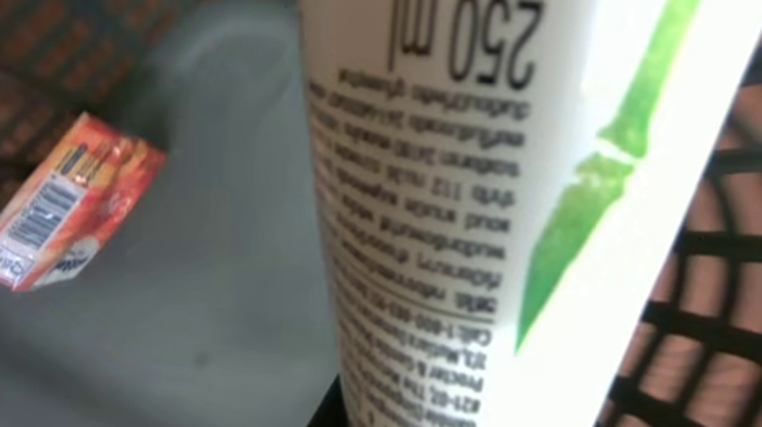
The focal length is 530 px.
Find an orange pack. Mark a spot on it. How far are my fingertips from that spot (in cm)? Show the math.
Where the fingertips would meet: at (435, 357), depth ≈ 9.5 cm
Orange pack: at (57, 201), depth ≈ 21.6 cm
Ahead = object depth − fingertip depth = 21.6 − 9.5 = 12.1 cm
Right of the fingertips ≈ -15.6 cm
Down from the fingertips ≈ -2.1 cm
Straight-line distance = √(ahead² + right² + down²) = √(12.1² + (-15.6)² + (-2.1)²) = 19.9 cm
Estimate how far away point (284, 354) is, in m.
0.29
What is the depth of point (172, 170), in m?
0.28
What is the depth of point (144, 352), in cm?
27.0
